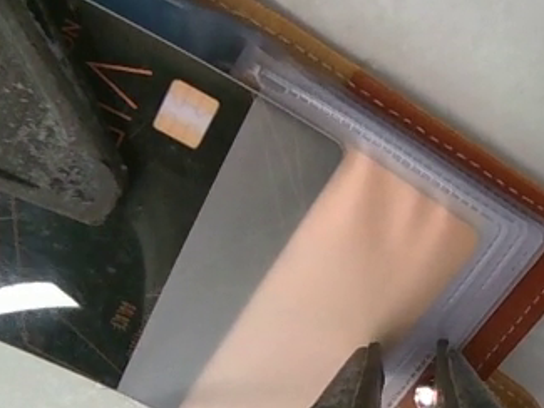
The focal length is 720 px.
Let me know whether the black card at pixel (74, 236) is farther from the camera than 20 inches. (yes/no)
no
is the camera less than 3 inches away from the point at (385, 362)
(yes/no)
no
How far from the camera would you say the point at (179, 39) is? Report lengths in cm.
~13.3 centimeters
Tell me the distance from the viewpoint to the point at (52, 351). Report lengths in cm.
~17.4 centimeters
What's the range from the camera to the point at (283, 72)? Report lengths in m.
~0.133 meters
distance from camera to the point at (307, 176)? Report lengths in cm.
~13.5 centimeters
